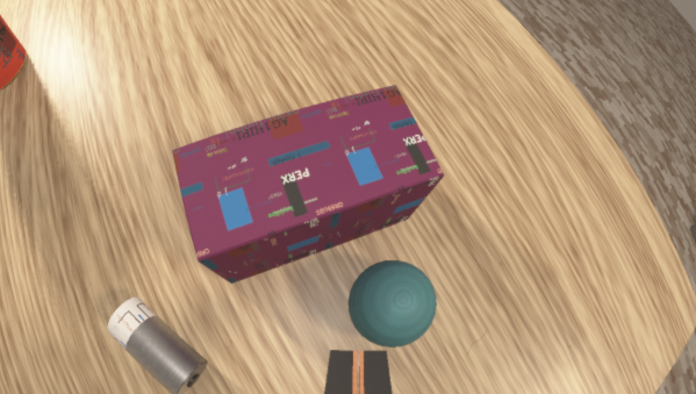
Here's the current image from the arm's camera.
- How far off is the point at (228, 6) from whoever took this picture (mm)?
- 259 mm
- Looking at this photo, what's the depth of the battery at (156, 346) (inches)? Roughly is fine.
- 6 in
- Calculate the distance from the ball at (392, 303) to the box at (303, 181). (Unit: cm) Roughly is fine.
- 6 cm
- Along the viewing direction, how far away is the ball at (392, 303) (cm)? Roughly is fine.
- 15 cm
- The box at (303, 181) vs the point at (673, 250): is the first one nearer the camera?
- yes
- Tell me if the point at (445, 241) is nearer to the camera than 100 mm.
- no
